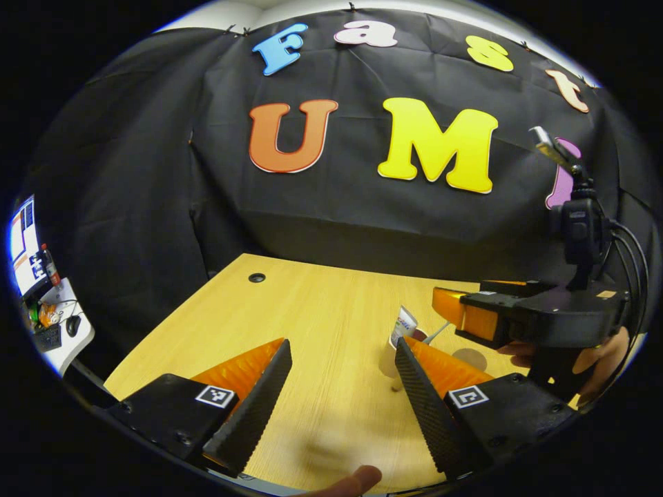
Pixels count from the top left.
**Question:** Estimate the camera's range to pixel (348, 99).
**Answer:** 50.9 cm

**Question:** Tell me which of pixel (210, 389) and pixel (227, 368) sits nearer to the lens.
**Answer:** pixel (210, 389)

**Question:** Please compare pixel (373, 248) and pixel (399, 139) and say which is nearer to the camera.
**Answer:** pixel (399, 139)

